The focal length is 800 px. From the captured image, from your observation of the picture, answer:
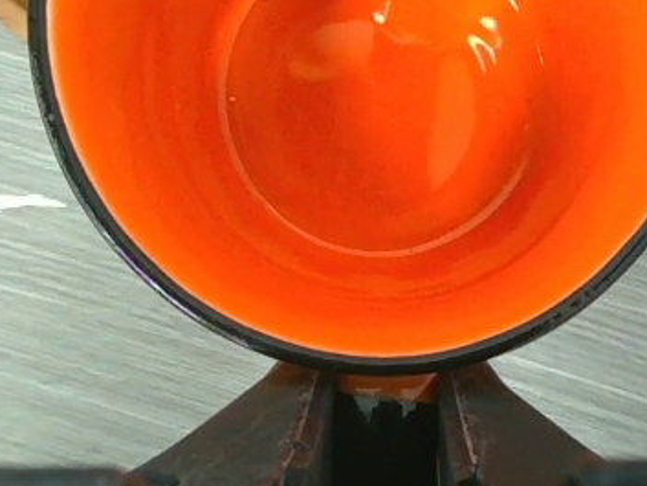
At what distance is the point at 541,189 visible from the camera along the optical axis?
0.413 ft

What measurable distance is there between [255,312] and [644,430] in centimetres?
21.1

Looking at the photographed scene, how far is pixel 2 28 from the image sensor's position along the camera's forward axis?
0.291m

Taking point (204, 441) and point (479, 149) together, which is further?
point (479, 149)

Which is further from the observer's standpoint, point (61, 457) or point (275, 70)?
point (61, 457)

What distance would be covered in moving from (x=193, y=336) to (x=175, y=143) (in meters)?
0.187

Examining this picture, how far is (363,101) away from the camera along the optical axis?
0.140m

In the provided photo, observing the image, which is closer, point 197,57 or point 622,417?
point 197,57

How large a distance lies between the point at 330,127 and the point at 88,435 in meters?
0.224

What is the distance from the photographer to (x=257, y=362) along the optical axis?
29.8 centimetres

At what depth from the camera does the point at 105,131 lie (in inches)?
4.12

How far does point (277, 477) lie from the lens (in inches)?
3.17

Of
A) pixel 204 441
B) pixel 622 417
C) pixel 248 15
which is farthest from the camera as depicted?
pixel 622 417

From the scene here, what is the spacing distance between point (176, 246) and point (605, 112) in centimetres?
6.4

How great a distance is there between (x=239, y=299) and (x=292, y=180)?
40 mm

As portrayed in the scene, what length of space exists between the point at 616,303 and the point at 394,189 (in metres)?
0.153

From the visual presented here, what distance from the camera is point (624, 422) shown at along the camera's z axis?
10.62 inches

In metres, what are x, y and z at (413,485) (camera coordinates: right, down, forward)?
(0.013, 0.036, 0.116)

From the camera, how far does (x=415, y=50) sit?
0.451ft

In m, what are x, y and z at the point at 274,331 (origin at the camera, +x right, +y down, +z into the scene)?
(-0.006, 0.011, 0.103)

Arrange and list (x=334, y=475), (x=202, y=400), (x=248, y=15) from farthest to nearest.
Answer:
(x=202, y=400) > (x=248, y=15) > (x=334, y=475)

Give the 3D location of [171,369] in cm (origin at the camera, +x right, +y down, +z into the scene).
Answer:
(-5.6, 4.8, 30.6)

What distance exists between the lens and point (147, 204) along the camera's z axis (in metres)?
0.107
